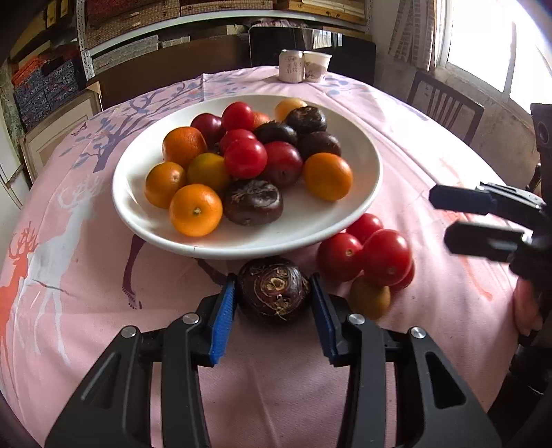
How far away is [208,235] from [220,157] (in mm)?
58

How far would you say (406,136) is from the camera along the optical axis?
0.905 ft

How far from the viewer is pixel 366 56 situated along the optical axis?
3.439ft

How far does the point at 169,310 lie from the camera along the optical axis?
0.118 metres

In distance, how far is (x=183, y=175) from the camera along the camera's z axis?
0.148 metres

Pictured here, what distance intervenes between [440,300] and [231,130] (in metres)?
0.218

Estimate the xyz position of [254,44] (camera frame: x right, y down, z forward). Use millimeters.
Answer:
(-102, -991, 833)

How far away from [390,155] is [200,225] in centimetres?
24.4

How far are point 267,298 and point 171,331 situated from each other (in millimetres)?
49

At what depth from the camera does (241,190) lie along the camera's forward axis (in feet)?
0.468

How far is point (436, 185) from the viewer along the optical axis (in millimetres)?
116

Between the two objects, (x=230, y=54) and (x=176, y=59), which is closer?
(x=176, y=59)

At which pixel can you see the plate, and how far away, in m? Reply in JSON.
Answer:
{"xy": [138, 172], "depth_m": 0.176}

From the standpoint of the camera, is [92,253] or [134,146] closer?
[92,253]

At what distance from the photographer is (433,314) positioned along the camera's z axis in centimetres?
10.9

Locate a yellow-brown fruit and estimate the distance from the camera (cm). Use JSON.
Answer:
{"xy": [371, 298], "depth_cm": 10.1}

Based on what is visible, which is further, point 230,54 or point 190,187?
point 230,54

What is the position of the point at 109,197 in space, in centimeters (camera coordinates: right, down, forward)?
(-18.1, -3.2, 18.3)

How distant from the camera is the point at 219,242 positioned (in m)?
0.137

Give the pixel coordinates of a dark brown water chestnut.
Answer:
[274, 293]
